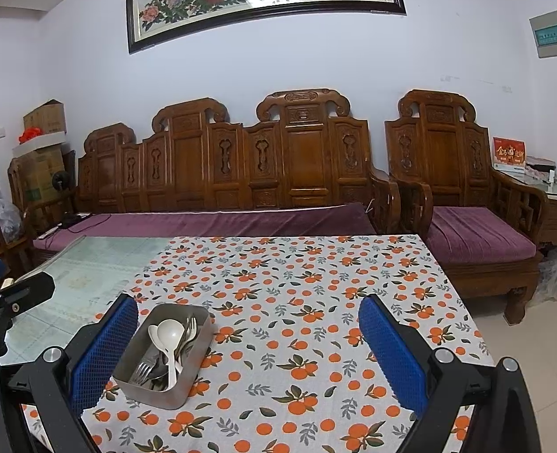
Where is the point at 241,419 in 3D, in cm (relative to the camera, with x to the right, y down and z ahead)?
(-4.5, 27.9, 31.9)

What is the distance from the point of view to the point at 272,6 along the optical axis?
4.025 feet

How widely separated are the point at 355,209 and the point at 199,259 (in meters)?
0.886

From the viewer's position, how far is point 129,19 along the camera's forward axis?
1.306 m

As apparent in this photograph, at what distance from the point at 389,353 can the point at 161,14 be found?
2.050 meters

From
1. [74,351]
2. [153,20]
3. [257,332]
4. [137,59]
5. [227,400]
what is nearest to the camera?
[74,351]

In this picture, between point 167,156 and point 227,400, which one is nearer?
point 227,400

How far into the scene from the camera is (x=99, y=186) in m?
1.730

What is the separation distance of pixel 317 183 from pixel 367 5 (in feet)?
3.747

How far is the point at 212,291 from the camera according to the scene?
2.072ft

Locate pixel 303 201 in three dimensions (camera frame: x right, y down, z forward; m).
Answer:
(0.135, -0.134, 1.491)

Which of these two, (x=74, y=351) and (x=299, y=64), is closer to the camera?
(x=74, y=351)

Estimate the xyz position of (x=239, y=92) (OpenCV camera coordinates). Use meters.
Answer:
(-0.216, -0.792, 1.464)

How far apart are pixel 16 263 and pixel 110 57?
1.802m

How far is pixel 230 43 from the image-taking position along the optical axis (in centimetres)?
135.4

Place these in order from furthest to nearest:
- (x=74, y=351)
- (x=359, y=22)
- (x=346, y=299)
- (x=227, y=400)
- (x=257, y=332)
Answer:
(x=359, y=22) → (x=346, y=299) → (x=257, y=332) → (x=227, y=400) → (x=74, y=351)

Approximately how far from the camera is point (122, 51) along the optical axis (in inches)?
55.96

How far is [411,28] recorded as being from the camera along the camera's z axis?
3.781 feet

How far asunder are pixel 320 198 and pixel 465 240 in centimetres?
79.9

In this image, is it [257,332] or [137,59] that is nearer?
[257,332]

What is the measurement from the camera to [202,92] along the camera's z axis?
148.8cm

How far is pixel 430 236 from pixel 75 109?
8.380 ft

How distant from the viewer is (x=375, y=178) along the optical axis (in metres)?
1.139
